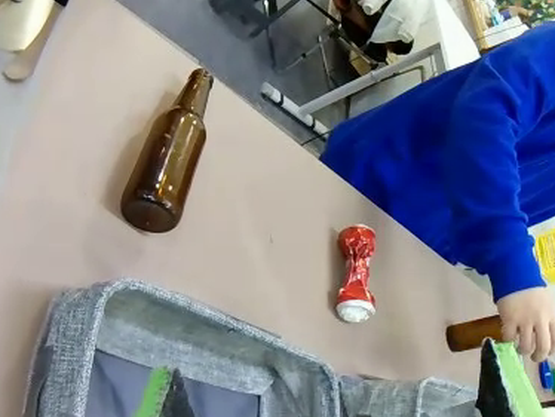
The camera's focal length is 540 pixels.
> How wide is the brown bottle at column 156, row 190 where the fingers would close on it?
about 2.0 in
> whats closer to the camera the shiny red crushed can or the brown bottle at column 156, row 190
the brown bottle
